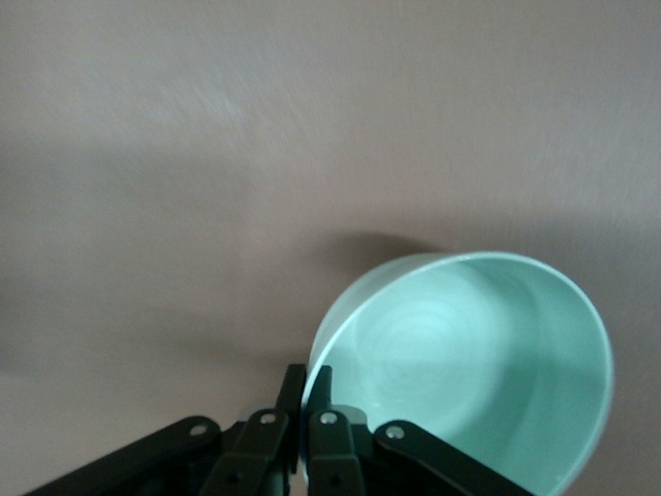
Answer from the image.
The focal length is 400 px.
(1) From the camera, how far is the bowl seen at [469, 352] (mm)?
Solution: Close to 185 mm.
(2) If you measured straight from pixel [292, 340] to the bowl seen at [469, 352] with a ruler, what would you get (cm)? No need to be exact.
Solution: Looks like 8 cm.
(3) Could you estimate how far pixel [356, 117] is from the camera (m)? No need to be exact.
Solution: 0.17 m from the camera.
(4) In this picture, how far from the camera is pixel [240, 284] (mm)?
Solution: Pixel [240, 284] sits about 195 mm away.
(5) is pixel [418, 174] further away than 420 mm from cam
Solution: No.
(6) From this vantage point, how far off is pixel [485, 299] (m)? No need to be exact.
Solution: 0.18 m, roughly.
